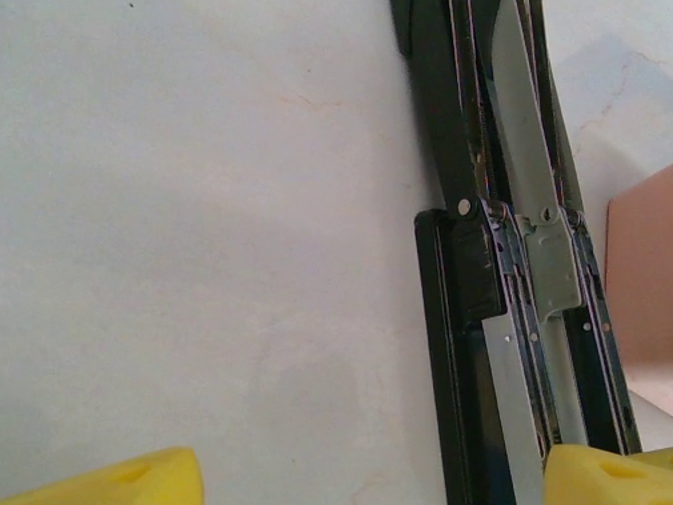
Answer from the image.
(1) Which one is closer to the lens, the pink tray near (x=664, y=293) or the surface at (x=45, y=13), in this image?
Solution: the surface at (x=45, y=13)
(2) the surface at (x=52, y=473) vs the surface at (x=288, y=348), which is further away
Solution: the surface at (x=288, y=348)
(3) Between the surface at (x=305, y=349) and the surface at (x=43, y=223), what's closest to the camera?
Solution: the surface at (x=43, y=223)
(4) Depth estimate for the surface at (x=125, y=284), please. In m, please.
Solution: 0.144 metres
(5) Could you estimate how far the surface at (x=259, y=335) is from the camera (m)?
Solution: 0.160 metres
